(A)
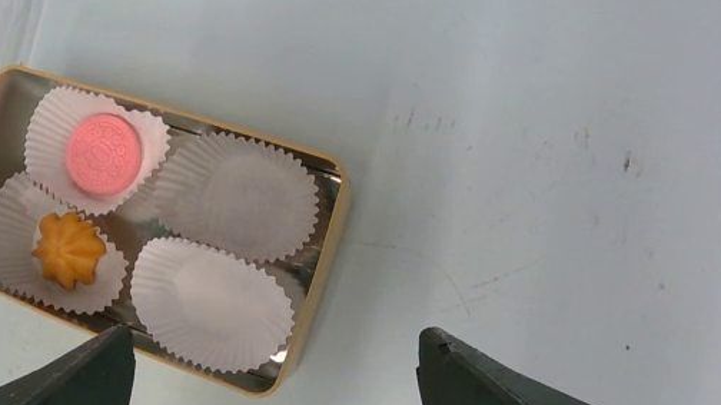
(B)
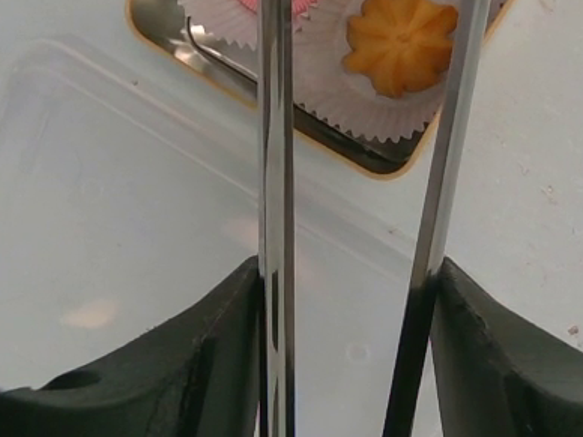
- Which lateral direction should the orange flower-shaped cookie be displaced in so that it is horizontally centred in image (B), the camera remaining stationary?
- Left.
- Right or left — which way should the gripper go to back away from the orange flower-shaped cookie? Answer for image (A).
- Right.
